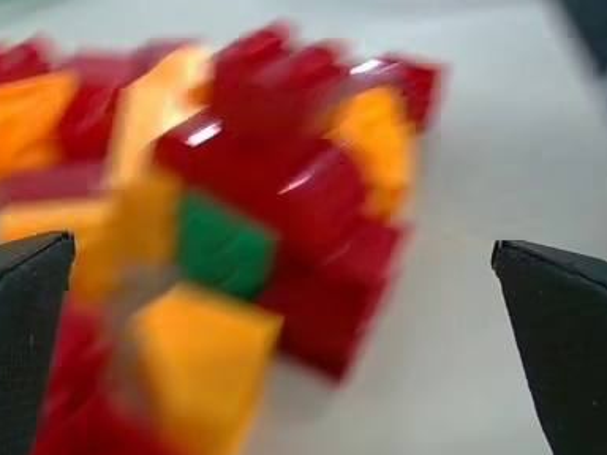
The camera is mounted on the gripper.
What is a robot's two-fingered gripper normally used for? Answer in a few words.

Grasping and holding objects

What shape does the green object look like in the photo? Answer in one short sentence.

It looks roughly square, with blurry edges.

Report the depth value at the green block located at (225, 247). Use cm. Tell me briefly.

17.0 cm or so.

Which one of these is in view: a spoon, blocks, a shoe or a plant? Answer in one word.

Blocks

